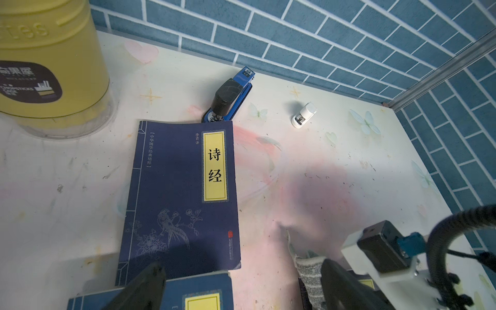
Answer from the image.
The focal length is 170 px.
Scanning upward from the bottom edge of the image, which of the blue stapler or the book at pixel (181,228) do you hit last? Format: JSON
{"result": "the blue stapler"}

Which sideways direction, left or right, would not bring the gripper nearer to the book as the camera sees it? Format: JSON
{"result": "right"}

